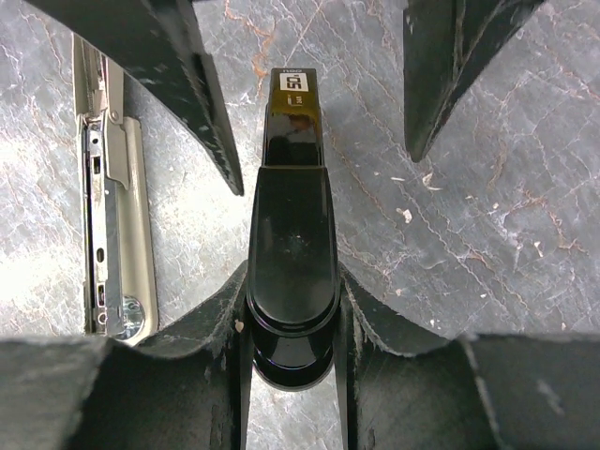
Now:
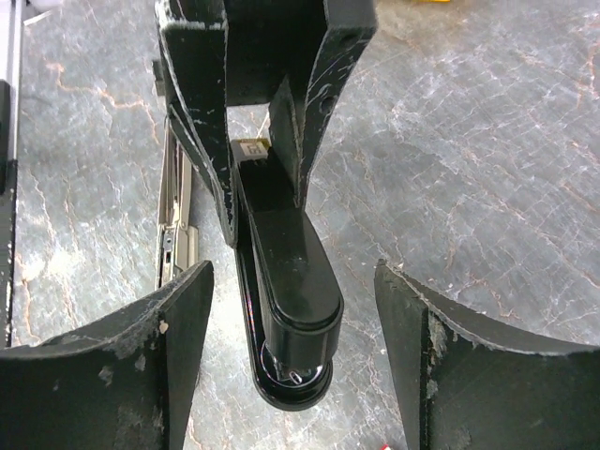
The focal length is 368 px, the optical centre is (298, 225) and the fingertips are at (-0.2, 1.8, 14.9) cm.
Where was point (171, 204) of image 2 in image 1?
[94, 84]
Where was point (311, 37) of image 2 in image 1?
out of view
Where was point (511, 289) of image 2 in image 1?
[578, 212]
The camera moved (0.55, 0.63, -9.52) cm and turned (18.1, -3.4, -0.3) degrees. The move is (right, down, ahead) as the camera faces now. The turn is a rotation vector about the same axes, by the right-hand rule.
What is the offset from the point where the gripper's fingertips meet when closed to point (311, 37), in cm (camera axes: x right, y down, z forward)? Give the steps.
Same point in image 1: out of view, so can't triangulate
Depth ≈ 14.3 cm
Right of the camera = (x - centre x) * depth / focal length = (311 - 298) * 14.3 / 368 = 0.5 cm
Down from the camera = (y - centre y) * depth / focal length = (37 - 225) * 14.3 / 368 = -7.3 cm
From the fingertips = (right, down, depth) - fingertips = (0.5, -7.3, 14.3) - (-0.2, 1.8, 14.9) = (0.7, -9.1, -0.6) cm
Between the fingers? no
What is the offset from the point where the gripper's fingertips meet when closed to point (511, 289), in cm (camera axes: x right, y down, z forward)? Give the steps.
Same point in image 1: (578, 212)
Lens distortion: small
Without the rotation = (578, 212) rotated by (-18.1, 3.4, 0.3) degrees = (627, 335)
Shift in x = 627 - 511 = 116 px
Pixels from centre = 627 - 298 = 329 px
Depth = (focal length * move right - pixels from centre * move ahead) / shift = (368 * 0.55 - 329 * (-9.52)) / 116 = (202.4 - (-3132.08)) / 116 = 3334.48 / 116 = 28.7 cm
Right of the camera ≈ 16.8 cm
Down from the camera ≈ 5.0 cm
From the fingertips = (right, down, depth) - fingertips = (16.8, 5.0, 28.7) - (-0.2, 1.8, 14.9) = (17.0, 3.2, 13.8) cm
Between the fingers? no
